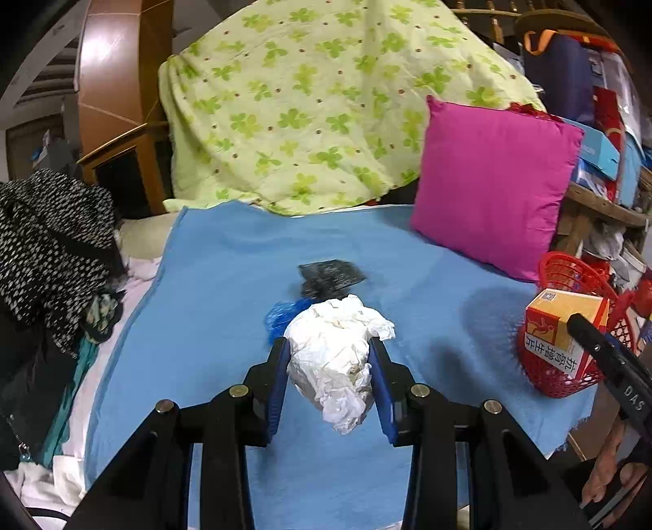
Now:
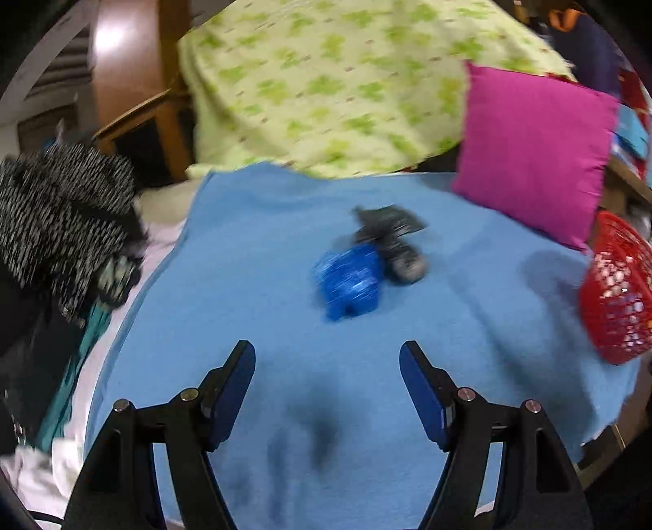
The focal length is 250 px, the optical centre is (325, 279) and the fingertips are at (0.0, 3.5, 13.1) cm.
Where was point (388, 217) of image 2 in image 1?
[331, 271]
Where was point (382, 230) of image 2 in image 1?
[323, 284]
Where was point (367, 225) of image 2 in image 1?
[310, 279]
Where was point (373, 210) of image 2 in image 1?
[318, 262]
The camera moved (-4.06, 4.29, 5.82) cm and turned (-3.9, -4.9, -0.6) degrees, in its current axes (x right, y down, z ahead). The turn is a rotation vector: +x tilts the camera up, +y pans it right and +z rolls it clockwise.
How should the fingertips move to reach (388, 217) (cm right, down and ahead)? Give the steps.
In image 1: (331, 271)
Lens distortion: small
Corrected for the turn = (331, 271) rotated by (3.9, 4.9, 0.6) degrees = (353, 254)
Shift in y = 254 - 217 = 37 px
Pixels from centre = 254 - 279 = -25 px
Depth = (focal length · move down - pixels from centre · move ahead) / shift = (250 · 4.29 - (-25) · 5.82) / 37 = (1072.5 - (-145.5)) / 37 = 1218 / 37 = 32.9 cm
Right of the camera ≈ 8.7 cm
Down from the camera ≈ -8.5 cm
Offset = (right, down, depth) - fingertips = (8.7, -8.5, 32.9) - (0.0, 3.5, 13.1) = (8.7, -12.0, 19.8) cm
If I closed now, would that point be between the fingertips? no
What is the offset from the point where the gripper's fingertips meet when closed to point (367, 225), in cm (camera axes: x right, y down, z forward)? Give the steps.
In image 1: (310, 279)
Lens distortion: small
Corrected for the turn = (310, 279) rotated by (3.9, 4.9, 0.6) degrees = (331, 262)
Shift in y = 262 - 225 = 37 px
Pixels from centre = 262 - 279 = -17 px
Depth = (focal length · move down - pixels from centre · move ahead) / shift = (250 · 4.29 - (-17) · 5.82) / 37 = (1072.5 - (-98.94)) / 37 = 1171.44 / 37 = 31.7 cm
Right of the camera ≈ 5.5 cm
Down from the camera ≈ -7.1 cm
Offset = (right, down, depth) - fingertips = (5.5, -7.1, 31.7) - (0.0, 3.5, 13.1) = (5.5, -10.6, 18.6) cm
If I closed now, would that point be between the fingertips? no
